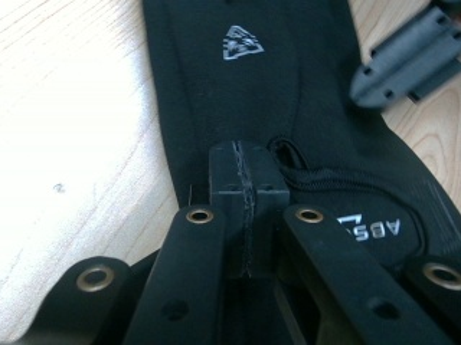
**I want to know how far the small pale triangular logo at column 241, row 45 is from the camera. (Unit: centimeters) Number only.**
12

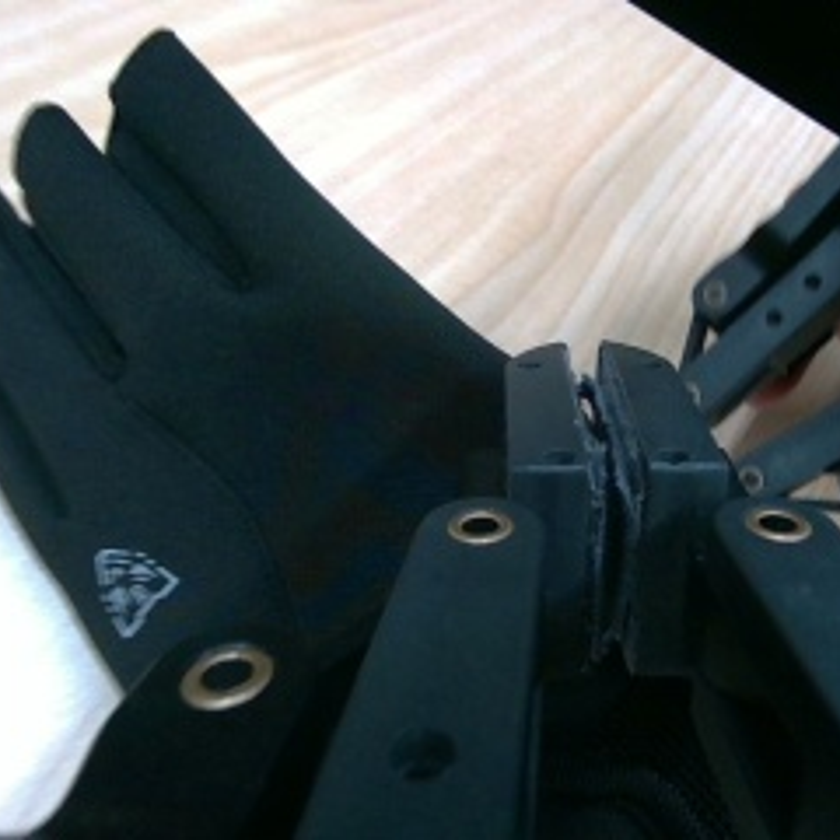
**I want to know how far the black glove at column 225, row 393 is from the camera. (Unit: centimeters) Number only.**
18

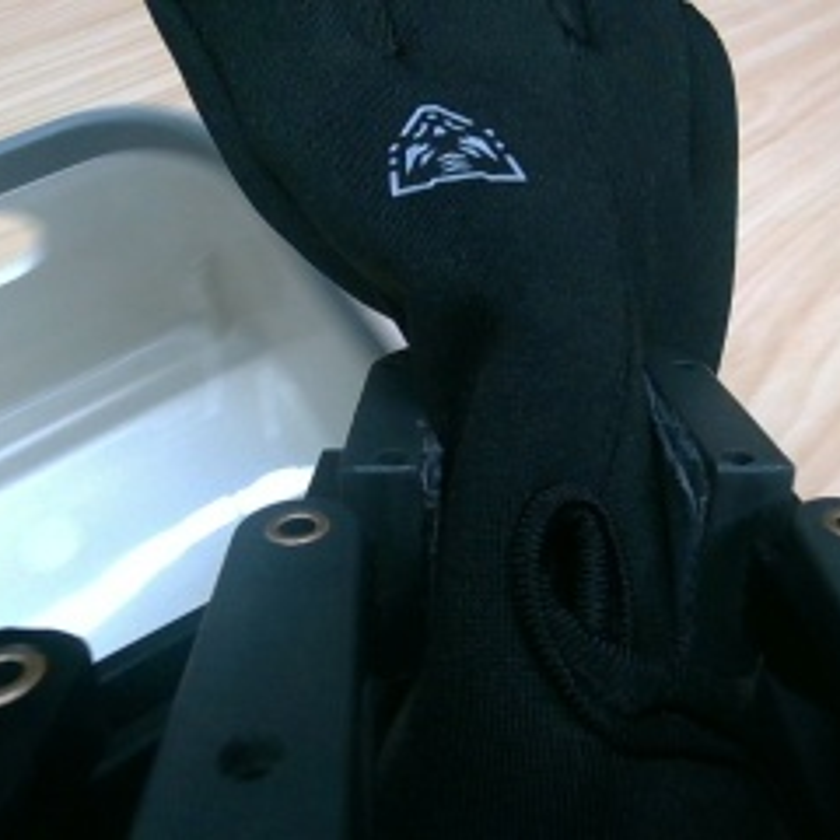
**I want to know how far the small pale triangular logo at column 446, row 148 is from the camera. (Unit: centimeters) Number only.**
10

